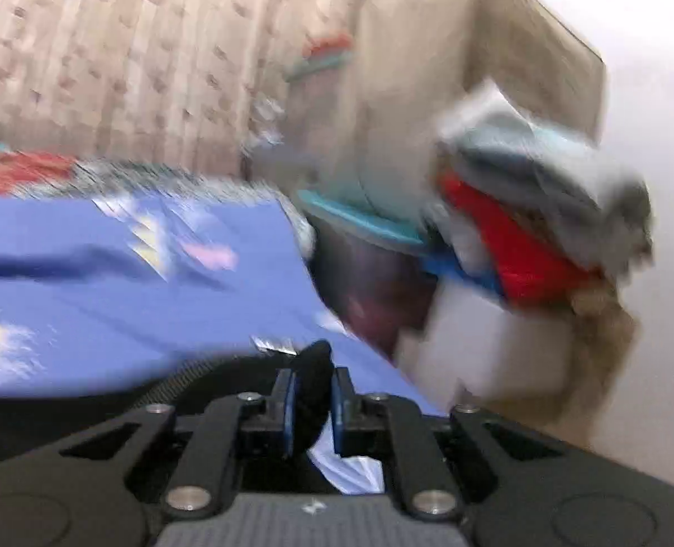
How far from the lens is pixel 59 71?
0.921m

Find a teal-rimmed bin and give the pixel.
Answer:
(360, 218)

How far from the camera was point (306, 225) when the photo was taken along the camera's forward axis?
1.955 ft

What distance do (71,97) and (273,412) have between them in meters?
1.337

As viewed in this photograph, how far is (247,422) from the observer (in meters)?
0.085

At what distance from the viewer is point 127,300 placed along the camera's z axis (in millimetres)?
370

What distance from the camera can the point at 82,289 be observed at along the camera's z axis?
0.374 meters

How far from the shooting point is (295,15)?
1117 mm

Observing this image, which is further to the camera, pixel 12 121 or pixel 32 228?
pixel 12 121

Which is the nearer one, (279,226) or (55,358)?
(55,358)

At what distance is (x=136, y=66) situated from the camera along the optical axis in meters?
1.020

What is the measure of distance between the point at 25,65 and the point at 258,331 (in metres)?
1.260

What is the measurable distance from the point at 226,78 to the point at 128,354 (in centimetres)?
111.6

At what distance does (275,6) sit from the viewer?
1090 millimetres

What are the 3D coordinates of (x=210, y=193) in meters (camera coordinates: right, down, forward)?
(-0.200, -0.128, 0.607)

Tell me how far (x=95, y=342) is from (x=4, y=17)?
132.9 cm

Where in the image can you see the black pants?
(312, 369)

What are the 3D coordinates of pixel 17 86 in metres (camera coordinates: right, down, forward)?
(-0.998, -0.614, 0.866)

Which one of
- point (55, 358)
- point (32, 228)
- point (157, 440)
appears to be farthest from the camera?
point (32, 228)
